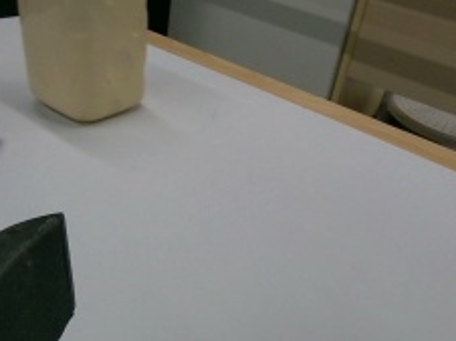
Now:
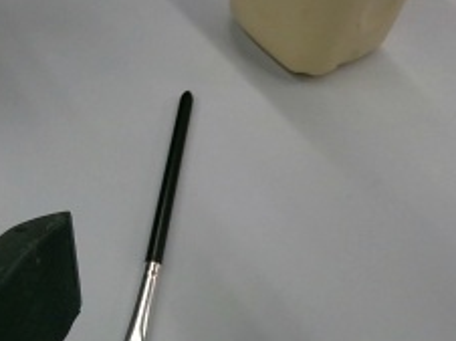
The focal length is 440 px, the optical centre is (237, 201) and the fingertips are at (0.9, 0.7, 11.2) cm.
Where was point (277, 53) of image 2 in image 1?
[64, 109]
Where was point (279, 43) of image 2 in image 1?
[62, 101]
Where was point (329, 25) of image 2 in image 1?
[87, 80]
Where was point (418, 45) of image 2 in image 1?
[172, 103]
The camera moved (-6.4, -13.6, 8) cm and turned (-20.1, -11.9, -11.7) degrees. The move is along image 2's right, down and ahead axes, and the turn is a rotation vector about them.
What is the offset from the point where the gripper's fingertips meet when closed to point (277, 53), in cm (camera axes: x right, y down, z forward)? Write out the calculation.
Same point in image 1: (64, 109)
Lens distortion: small
Without the rotation = (64, 109) rotated by (20.1, 11.9, 11.7) degrees = (185, -91)
Parallax in y = -91 - 53 = -144 px
Pixels from centre = -91 - 201 = -292 px
Depth = (focal length * move down - pixels from centre * move ahead) / parallax = (440 * (-13.6) - (-292) * 8) / (-144) = (-5984 - (-2336)) / (-144) = -3648 / (-144) = 25.3 cm
Right of the camera = (x - centre x) * depth / focal length = (277 - 237) * 25.3 / 440 = 2.3 cm
Down from the camera = (y - centre y) * depth / focal length = (53 - 201) * 25.3 / 440 = -8.5 cm
Offset = (right, down, depth) - fingertips = (2.3, -8.5, 25.3) - (0.9, 0.7, 11.2) = (1.4, -9.2, 14.1) cm
Between the fingers? no
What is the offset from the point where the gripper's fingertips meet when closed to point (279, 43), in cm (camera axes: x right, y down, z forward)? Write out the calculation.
Same point in image 1: (62, 101)
Lens distortion: small
Without the rotation = (62, 101) rotated by (20.1, 11.9, 11.7) degrees = (184, -101)
Parallax in y = -101 - 43 = -144 px
Pixels from centre = -101 - 201 = -302 px
Depth = (focal length * move down - pixels from centre * move ahead) / parallax = (440 * (-13.6) - (-302) * 8) / (-144) = (-5984 - (-2416)) / (-144) = -3568 / (-144) = 24.8 cm
Right of the camera = (x - centre x) * depth / focal length = (279 - 237) * 24.8 / 440 = 2.4 cm
Down from the camera = (y - centre y) * depth / focal length = (43 - 201) * 24.8 / 440 = -8.9 cm
Offset = (right, down, depth) - fingertips = (2.4, -8.9, 24.8) - (0.9, 0.7, 11.2) = (1.5, -9.6, 13.6) cm
Between the fingers? no
